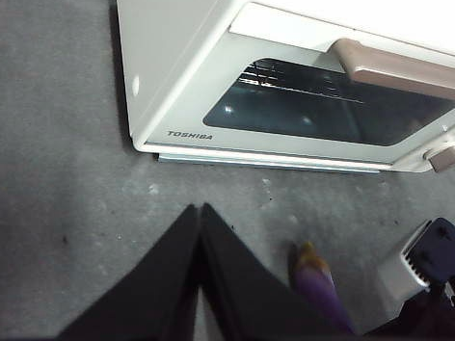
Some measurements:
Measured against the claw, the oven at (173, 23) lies left.
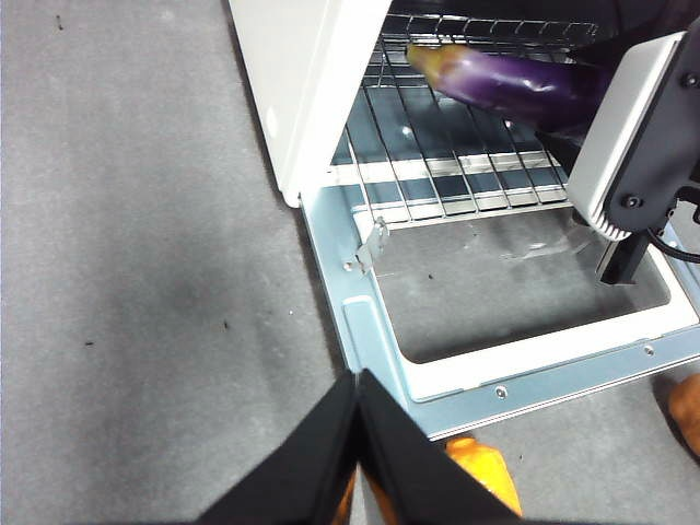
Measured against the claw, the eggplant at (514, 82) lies right.
